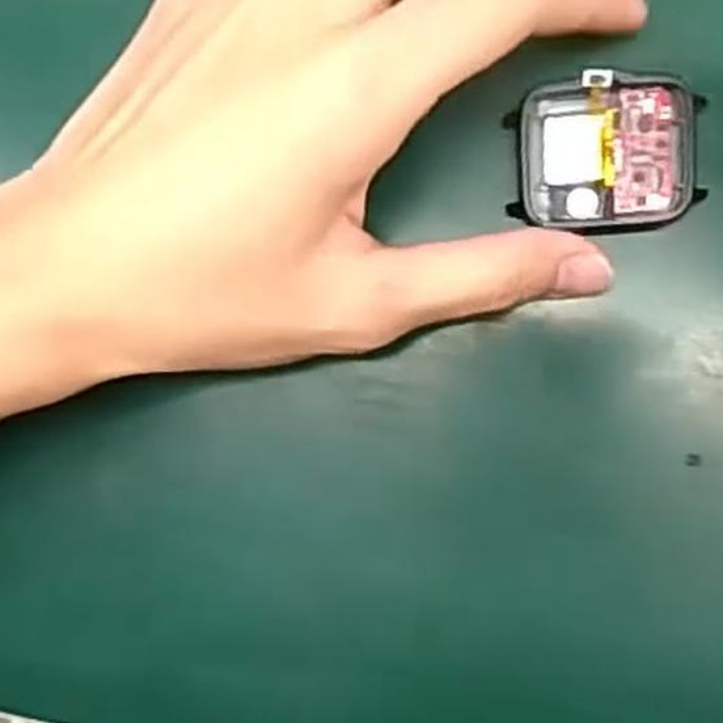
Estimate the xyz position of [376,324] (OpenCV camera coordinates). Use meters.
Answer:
(0.004, -0.009, 0.251)

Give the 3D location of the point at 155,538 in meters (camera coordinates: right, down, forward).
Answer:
(-0.063, 0.054, 0.303)

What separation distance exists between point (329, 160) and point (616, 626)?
0.654 feet

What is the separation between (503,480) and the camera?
0.347 m

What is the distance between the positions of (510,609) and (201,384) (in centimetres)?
13.4

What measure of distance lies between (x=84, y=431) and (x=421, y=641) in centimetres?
13.3

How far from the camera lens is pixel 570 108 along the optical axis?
0.269 metres

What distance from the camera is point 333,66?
0.709 ft

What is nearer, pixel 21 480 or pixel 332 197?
pixel 332 197

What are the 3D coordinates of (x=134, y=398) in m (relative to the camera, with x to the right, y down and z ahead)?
(-0.067, 0.011, 0.295)

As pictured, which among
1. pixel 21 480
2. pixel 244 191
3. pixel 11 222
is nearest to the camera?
pixel 244 191

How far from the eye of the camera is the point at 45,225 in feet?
0.799

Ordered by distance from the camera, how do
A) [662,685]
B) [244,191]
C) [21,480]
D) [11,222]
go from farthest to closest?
[662,685] → [21,480] → [11,222] → [244,191]

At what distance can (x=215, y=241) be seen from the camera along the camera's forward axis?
0.757ft

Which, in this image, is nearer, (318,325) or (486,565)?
(318,325)

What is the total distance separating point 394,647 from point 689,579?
0.101 m

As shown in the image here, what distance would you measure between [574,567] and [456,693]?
5.9 centimetres

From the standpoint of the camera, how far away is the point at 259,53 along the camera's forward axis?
22.3 centimetres

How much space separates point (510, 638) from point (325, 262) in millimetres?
167

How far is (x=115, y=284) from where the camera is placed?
0.783 feet

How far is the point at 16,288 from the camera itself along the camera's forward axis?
244 millimetres

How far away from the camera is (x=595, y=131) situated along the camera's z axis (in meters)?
0.267

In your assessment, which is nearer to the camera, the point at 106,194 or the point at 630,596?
the point at 106,194
